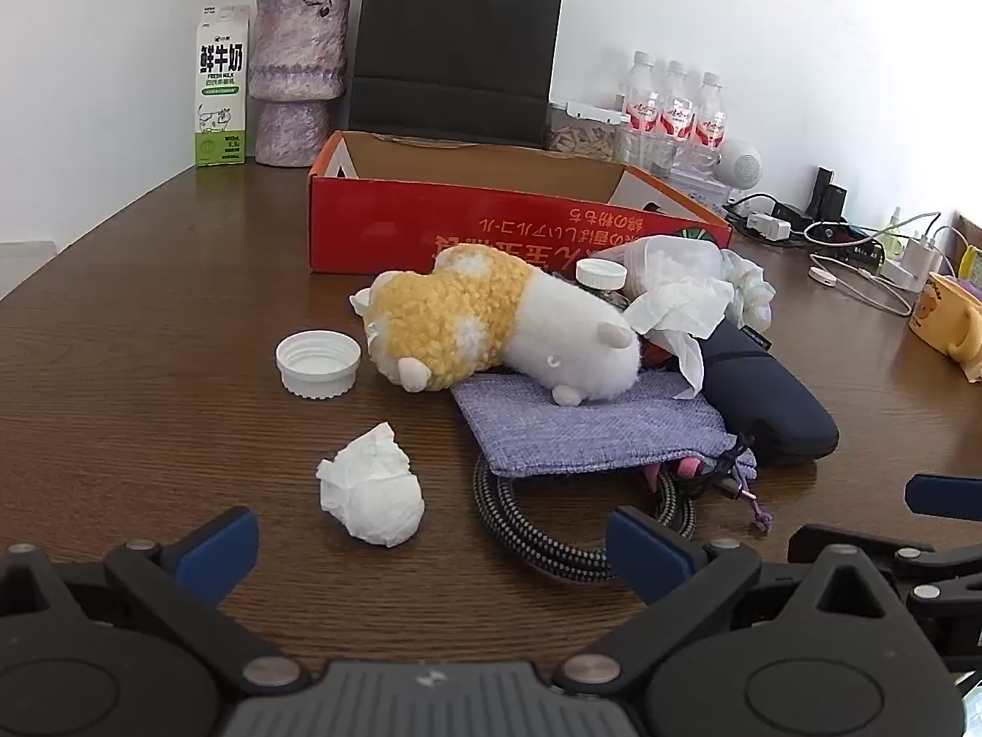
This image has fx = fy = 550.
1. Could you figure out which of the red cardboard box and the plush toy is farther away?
red cardboard box
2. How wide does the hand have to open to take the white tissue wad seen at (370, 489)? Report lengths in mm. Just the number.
31
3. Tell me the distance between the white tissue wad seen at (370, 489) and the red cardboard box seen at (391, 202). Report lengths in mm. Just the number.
232
